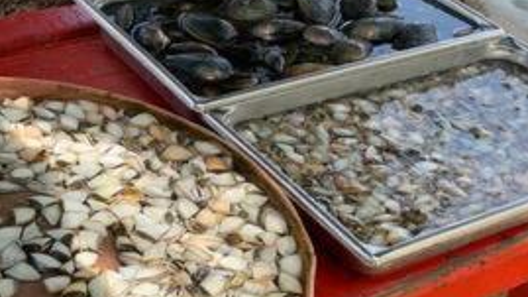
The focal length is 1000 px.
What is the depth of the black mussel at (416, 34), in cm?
175.9
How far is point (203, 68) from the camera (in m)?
1.568
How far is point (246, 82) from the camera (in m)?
1.588
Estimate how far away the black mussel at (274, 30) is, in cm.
170.8
